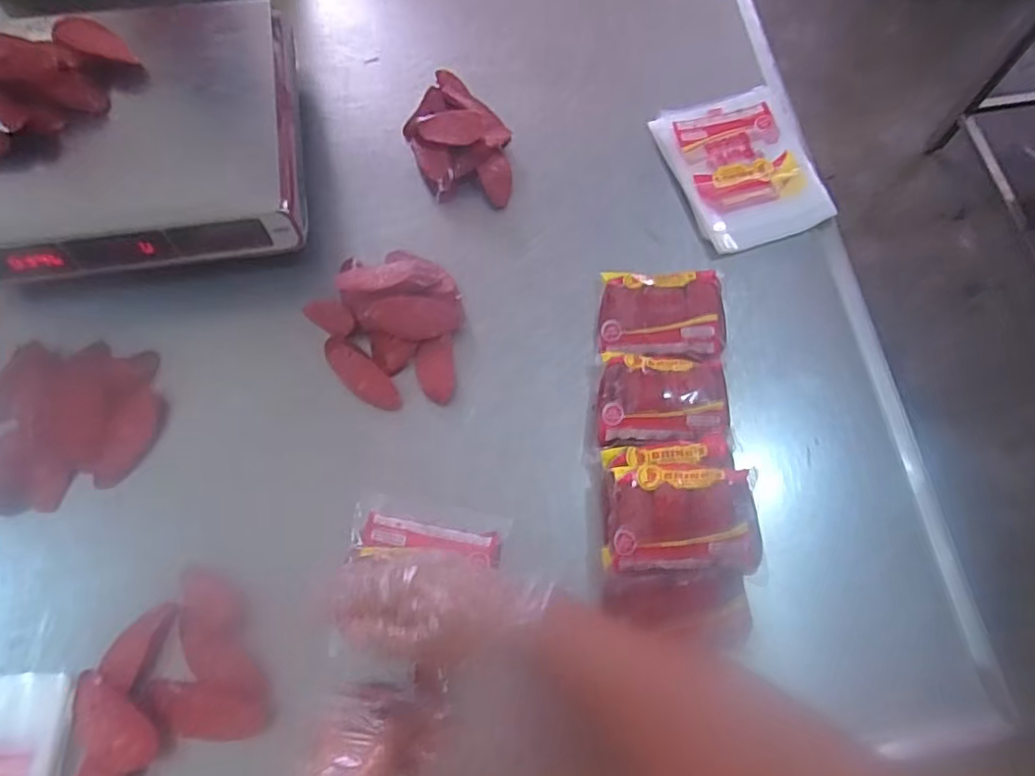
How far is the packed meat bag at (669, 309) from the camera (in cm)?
69.3
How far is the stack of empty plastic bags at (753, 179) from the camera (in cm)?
77.1
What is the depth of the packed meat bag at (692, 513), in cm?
56.8
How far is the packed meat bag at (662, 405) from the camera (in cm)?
65.8
